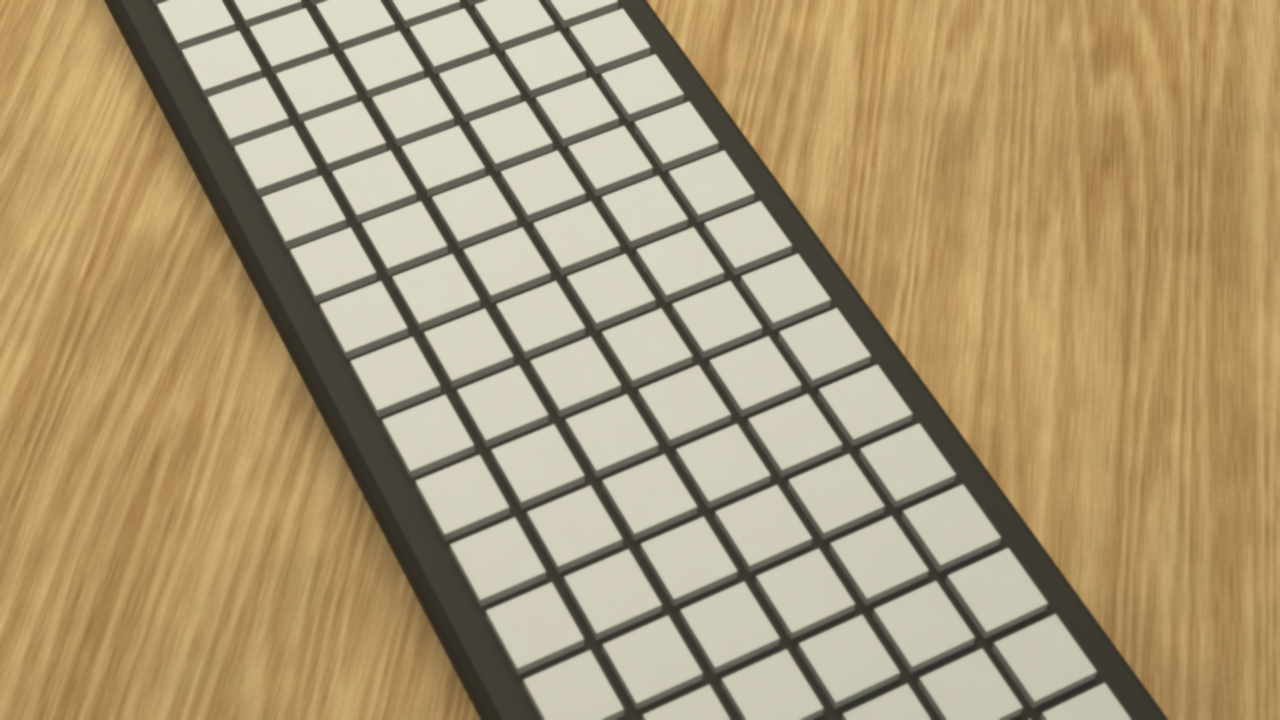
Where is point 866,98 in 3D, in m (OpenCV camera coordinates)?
(0.061, -0.071, 0.601)

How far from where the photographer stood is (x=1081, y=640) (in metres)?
0.487

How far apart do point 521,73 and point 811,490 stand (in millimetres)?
147

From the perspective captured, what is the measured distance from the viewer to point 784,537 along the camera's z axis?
1.633 ft

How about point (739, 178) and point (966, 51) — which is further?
point (966, 51)

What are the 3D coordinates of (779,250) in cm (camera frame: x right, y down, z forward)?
(3.4, -2.7, 54.7)

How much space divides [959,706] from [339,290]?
18.1cm

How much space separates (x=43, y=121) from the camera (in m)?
0.592

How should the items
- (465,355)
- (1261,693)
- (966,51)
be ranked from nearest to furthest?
(1261,693) < (465,355) < (966,51)

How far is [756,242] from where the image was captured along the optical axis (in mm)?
549

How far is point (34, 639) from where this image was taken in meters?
0.499

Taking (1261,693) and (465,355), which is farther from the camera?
(465,355)

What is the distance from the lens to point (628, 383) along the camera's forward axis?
0.526 m

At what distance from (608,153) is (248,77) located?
9.8 centimetres

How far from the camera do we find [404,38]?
0.593 meters

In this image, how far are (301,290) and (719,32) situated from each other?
0.485 ft

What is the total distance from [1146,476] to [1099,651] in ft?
0.199

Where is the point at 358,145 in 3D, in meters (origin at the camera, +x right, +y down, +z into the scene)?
(-0.072, -0.055, 0.566)

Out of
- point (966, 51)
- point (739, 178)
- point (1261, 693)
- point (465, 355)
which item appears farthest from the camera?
point (966, 51)

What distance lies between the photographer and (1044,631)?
0.484m

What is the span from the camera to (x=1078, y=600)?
49.3cm

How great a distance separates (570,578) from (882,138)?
0.552ft
